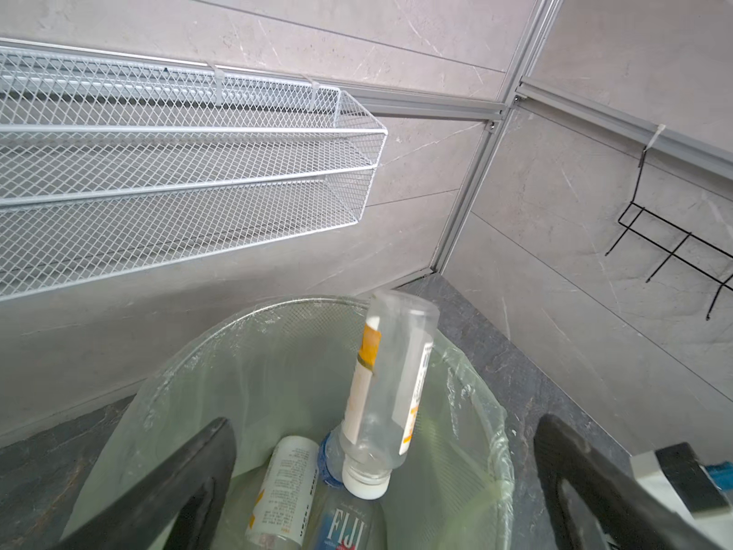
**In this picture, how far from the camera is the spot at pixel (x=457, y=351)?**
0.293m

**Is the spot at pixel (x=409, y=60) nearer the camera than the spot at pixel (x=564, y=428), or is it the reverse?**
the spot at pixel (x=564, y=428)

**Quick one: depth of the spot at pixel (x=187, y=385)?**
0.249m

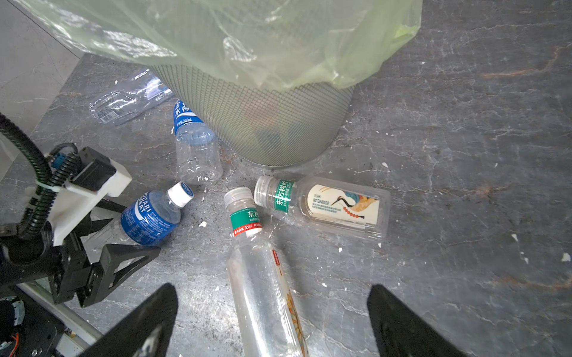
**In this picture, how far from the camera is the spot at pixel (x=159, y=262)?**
0.313m

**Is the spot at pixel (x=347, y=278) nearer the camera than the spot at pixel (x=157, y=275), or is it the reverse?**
the spot at pixel (x=347, y=278)

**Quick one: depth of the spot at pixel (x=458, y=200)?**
0.261m

